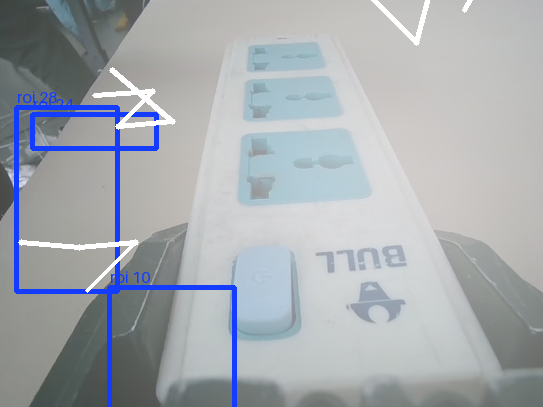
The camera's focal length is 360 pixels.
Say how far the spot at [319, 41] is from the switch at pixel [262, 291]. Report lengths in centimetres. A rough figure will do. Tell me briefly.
Just about 14 centimetres.
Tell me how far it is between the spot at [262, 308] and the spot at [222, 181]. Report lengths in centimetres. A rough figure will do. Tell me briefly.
Estimated: 4 centimetres.
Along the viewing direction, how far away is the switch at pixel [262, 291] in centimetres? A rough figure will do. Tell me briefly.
Roughly 7 centimetres.
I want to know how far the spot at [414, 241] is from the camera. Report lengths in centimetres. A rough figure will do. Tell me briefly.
I'd estimate 7 centimetres.
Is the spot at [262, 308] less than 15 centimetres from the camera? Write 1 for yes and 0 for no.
1
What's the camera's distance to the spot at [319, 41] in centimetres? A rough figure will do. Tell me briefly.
That's 16 centimetres.
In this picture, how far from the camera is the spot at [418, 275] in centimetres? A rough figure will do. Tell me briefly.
It's 7 centimetres away.
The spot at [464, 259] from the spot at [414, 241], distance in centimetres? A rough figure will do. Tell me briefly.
Roughly 1 centimetre in a straight line.
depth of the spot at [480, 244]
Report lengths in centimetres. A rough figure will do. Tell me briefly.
Approximately 8 centimetres.
